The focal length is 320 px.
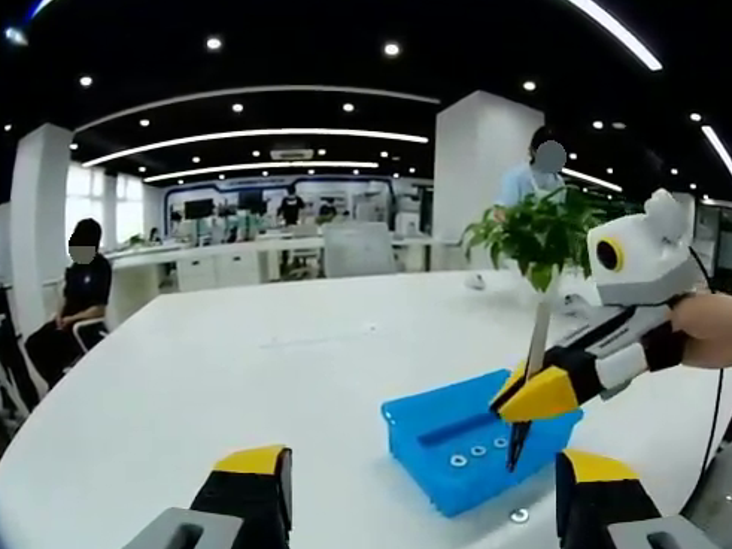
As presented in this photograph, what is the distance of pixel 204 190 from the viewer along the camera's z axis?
5171mm

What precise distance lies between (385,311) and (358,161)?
502.1 cm

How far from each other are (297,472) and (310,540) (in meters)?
0.083

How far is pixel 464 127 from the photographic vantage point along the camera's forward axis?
314.1 cm

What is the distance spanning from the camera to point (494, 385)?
0.322 meters

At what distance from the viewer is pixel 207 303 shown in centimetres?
88.0

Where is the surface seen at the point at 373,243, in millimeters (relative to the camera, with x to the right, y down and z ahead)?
(43, -184, 1903)

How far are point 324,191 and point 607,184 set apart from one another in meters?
4.767

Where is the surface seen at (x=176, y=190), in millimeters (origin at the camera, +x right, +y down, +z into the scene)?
(-3692, -1637, 5117)

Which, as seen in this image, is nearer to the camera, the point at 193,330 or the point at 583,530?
the point at 583,530

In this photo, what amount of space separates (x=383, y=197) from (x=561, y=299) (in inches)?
186.11

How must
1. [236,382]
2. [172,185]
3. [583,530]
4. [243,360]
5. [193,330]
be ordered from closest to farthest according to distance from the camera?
[583,530], [236,382], [243,360], [193,330], [172,185]

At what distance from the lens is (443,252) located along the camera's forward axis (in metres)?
3.334

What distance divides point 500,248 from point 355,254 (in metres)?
1.154

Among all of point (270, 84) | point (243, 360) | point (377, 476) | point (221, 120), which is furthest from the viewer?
point (221, 120)

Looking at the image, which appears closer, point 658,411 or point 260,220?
point 658,411

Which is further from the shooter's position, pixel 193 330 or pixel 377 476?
pixel 193 330

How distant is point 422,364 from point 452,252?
2893mm

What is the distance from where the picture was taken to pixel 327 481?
0.244 metres

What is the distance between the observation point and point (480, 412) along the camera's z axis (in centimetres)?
31.7

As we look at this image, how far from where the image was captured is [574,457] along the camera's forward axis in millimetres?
74

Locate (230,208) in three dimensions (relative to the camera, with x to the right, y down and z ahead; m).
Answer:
(-2.455, -1.193, 5.195)

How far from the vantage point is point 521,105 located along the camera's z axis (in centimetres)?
293.2
